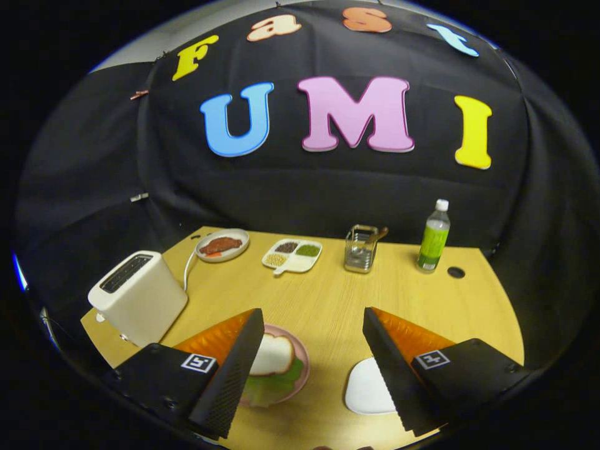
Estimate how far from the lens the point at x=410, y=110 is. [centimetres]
About 48.0 centimetres.
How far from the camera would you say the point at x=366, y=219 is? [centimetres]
About 69.5 centimetres.
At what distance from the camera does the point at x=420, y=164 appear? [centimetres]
About 55.6 centimetres.
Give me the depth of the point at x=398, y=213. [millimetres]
About 649 millimetres.
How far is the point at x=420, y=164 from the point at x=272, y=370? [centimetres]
About 73.2 centimetres.
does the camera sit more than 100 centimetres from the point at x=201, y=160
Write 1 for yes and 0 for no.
0
